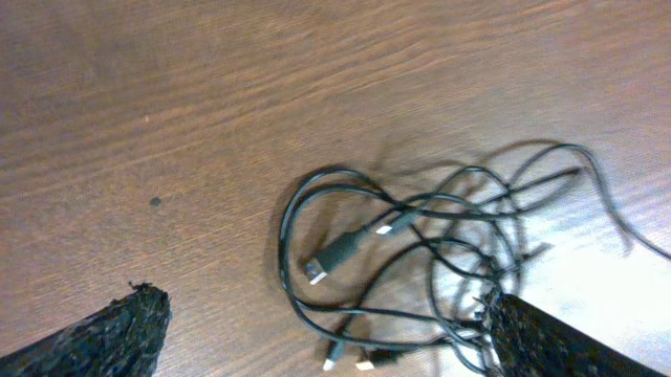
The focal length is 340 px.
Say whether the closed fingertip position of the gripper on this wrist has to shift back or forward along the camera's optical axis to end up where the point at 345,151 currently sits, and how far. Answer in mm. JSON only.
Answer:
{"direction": "forward", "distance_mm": 122}

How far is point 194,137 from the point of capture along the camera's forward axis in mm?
199

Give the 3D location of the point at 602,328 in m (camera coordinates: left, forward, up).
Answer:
(-0.217, 0.274, -0.114)

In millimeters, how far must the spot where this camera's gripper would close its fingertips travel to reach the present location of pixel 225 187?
132

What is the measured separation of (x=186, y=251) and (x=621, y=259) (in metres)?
0.327

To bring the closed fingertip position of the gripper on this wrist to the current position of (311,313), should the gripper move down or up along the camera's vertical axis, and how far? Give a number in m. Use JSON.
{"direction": "down", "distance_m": 0.048}

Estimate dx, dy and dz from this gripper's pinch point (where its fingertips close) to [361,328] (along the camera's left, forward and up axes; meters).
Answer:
(-0.018, 0.136, -0.061)

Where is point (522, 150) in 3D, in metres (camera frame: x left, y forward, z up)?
(-0.134, 0.243, 0.028)

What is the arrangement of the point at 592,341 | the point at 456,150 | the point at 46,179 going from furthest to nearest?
1. the point at 456,150
2. the point at 46,179
3. the point at 592,341

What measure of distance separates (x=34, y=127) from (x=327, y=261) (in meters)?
0.180

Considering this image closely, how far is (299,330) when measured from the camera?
0.731ft

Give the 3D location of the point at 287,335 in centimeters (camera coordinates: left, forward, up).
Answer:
(3.2, 22.2, -9.6)

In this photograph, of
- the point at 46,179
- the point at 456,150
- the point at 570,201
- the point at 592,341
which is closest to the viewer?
the point at 592,341

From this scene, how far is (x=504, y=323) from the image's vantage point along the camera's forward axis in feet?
0.299

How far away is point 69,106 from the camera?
0.185m

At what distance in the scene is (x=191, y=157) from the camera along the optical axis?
0.199 metres

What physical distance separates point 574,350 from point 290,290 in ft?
0.563

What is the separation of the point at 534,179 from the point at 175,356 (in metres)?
0.271

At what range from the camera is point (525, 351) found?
0.081 metres

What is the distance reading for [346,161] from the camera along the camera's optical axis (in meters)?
0.218

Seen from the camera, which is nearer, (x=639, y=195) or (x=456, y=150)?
(x=456, y=150)

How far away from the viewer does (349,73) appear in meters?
0.213

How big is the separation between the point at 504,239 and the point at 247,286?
18.2cm

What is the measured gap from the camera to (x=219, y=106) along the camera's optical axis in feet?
0.655

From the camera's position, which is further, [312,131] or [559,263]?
[559,263]

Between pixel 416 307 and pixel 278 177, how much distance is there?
0.433 ft

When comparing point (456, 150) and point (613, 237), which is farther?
point (613, 237)
